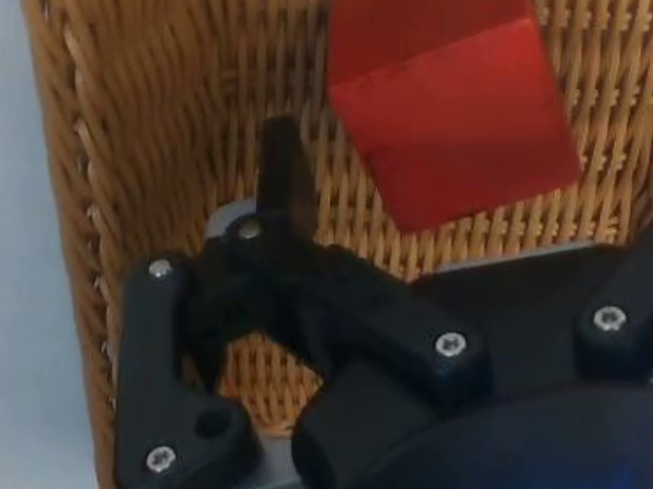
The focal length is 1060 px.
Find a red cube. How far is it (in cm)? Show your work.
Pixel: (443, 88)
Edges: (339, 117), (545, 52)
Apparent size = √((545 − 339)² + (117 − 52)²) = 216 px
Physical size ≈ 4.9 cm
Distance = focal length × physical size / apparent size = 1060 × 4.9 / 216 = 24.0 cm
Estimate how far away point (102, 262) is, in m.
0.279
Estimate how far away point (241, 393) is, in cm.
39.0
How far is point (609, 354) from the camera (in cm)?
13.1
